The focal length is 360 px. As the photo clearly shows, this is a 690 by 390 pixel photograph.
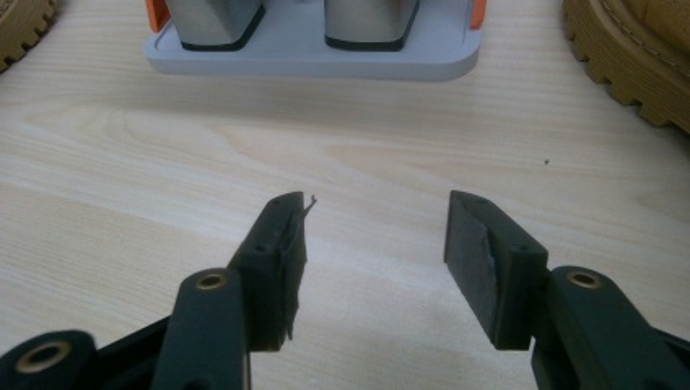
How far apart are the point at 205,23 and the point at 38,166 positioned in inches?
5.74

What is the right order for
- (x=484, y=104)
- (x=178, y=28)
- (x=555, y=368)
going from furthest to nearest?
(x=178, y=28)
(x=484, y=104)
(x=555, y=368)

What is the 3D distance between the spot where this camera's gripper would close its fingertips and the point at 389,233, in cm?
5.3

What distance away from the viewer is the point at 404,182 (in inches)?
6.89

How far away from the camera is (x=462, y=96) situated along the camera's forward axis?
0.645 feet

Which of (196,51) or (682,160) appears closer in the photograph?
(682,160)

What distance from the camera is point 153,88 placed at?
0.253m

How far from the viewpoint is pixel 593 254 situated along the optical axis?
0.142 m

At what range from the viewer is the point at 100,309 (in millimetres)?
169

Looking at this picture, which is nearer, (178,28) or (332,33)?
(332,33)

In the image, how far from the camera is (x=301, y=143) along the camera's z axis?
0.201m

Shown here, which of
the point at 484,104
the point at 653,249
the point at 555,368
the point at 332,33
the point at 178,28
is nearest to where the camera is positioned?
the point at 555,368

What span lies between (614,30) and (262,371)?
22.4 cm

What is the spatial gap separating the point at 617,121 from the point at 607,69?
0.092ft

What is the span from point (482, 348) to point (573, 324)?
85 millimetres

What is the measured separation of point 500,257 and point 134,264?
0.176 meters

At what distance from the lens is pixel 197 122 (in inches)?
8.87

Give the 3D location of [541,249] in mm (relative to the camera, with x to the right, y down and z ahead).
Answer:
(39, 11, 70)

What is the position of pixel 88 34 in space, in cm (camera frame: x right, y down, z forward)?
(-22.7, -14.3, 31.2)

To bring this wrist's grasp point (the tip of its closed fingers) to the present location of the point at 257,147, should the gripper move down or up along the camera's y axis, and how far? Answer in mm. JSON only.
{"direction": "up", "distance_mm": 34}

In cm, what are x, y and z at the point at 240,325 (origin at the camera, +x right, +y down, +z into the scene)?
(-1.7, 2.1, 5.6)

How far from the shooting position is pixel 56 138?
0.243 m

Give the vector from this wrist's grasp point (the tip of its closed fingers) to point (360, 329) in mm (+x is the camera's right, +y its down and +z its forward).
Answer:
(-2, 48, 31)

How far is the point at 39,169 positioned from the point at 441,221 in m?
0.255

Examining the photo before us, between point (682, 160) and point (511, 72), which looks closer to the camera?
point (682, 160)

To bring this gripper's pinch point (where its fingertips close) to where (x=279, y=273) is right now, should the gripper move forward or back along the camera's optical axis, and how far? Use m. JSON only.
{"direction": "back", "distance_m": 0.040}

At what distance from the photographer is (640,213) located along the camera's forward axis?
5.76 inches
